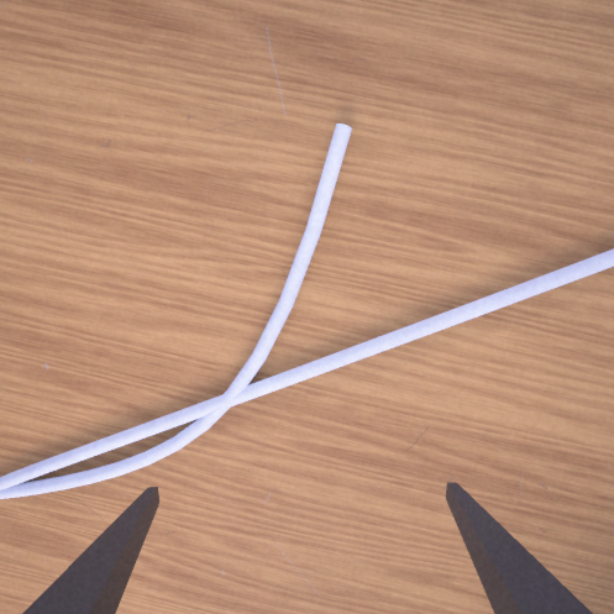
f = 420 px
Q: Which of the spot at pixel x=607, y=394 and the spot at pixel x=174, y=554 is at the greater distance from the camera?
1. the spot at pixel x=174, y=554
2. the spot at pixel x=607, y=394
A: 1
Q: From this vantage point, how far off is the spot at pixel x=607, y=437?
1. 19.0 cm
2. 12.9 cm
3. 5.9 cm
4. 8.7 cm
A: 1
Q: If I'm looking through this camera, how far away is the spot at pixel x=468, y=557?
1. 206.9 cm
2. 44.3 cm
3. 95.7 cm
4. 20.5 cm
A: 4
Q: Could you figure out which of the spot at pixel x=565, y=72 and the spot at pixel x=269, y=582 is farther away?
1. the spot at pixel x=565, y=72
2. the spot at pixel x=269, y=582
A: 2
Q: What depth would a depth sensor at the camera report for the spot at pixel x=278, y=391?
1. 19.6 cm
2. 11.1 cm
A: 1
